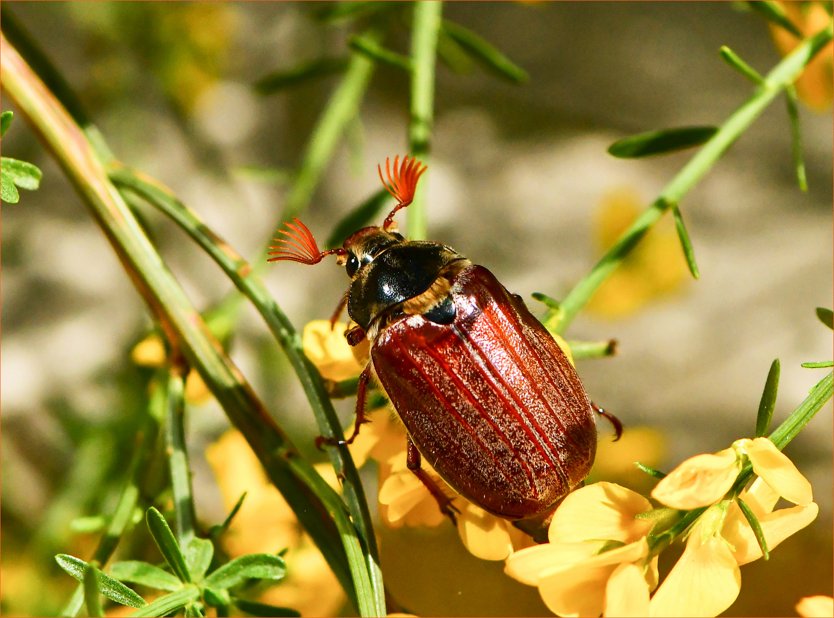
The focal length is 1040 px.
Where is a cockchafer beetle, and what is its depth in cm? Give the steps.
Pixel: (460, 367)
Edges: (296, 220), (560, 500)
Size in pixels = √((560 - 296)² + (500 - 220)²) = 385 px
True size ≈ 3.0 cm
Distance from the camera = focal length · true size / size in pixels = 1040 · 3.0 / 385 = 8.1 cm
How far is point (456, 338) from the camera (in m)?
0.084
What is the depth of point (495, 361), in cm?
8.1
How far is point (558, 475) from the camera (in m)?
0.077
